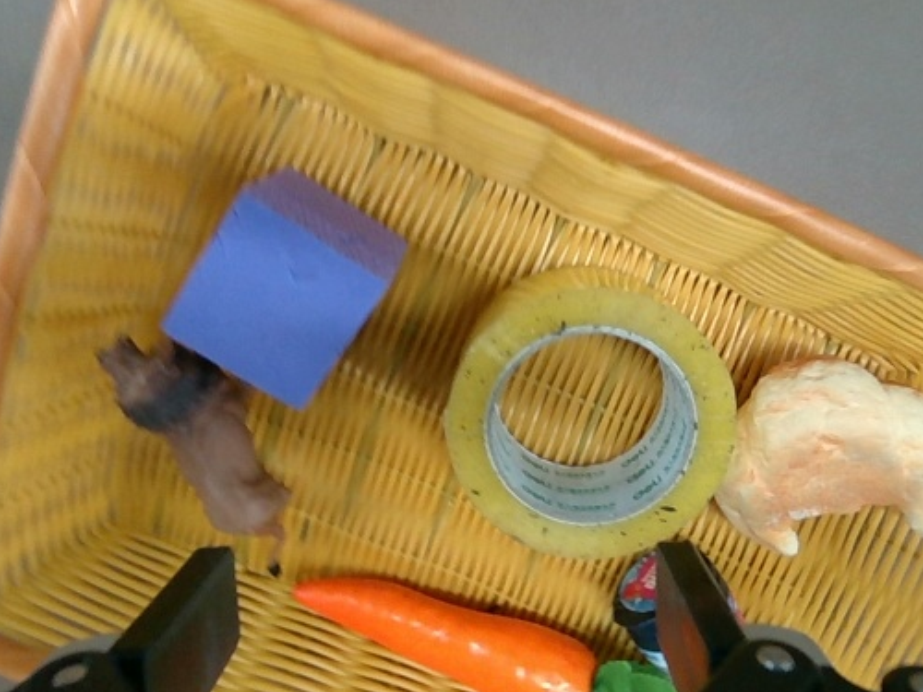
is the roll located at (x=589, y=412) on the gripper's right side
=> yes
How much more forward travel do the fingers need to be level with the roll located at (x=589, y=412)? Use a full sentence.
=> The along-axis distance from the fingertips to the roll located at (x=589, y=412) works out to 163 mm.
